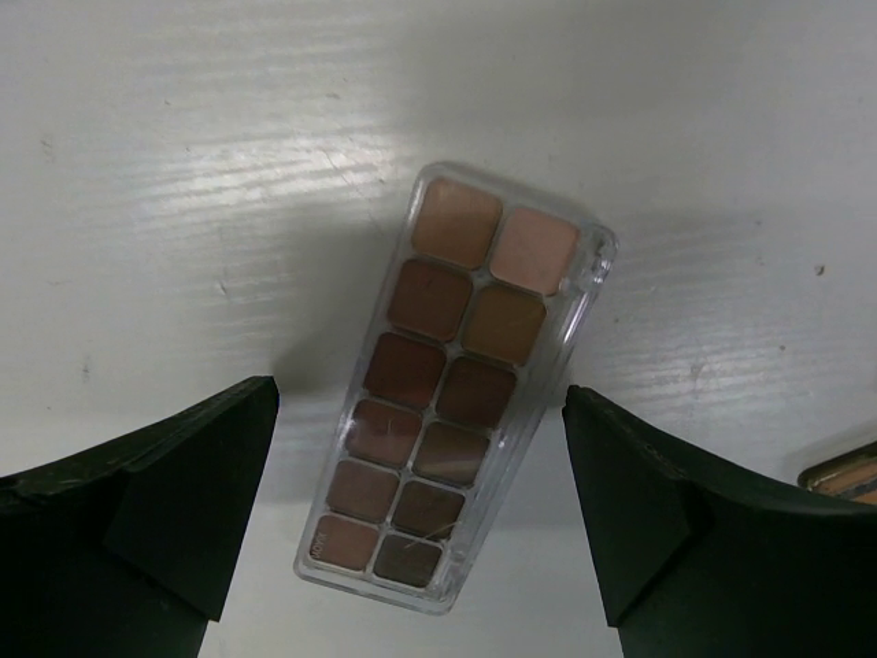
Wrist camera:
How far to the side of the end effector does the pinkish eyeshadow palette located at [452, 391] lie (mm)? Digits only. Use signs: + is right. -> +10
